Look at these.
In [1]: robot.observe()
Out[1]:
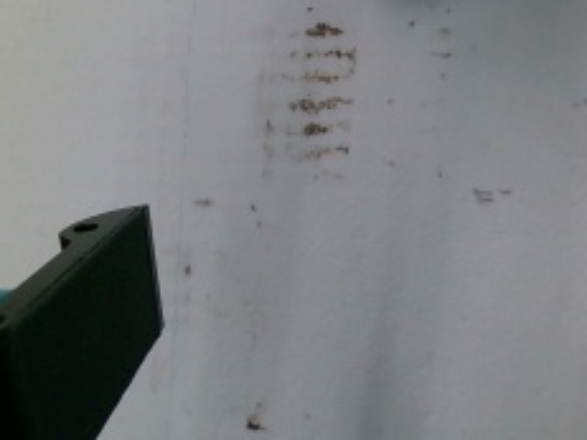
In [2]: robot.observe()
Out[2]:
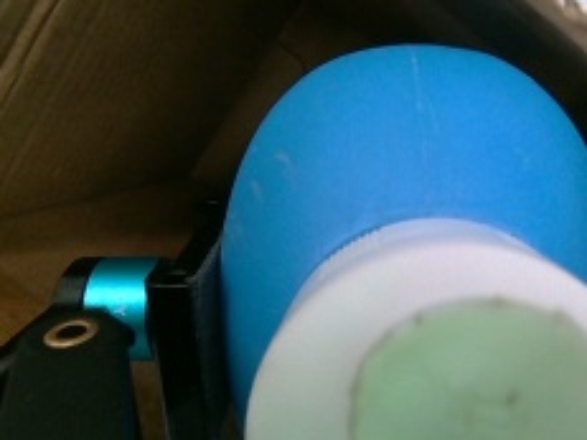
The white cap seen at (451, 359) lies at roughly five centimetres from the camera.
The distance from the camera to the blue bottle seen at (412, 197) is eight centimetres.
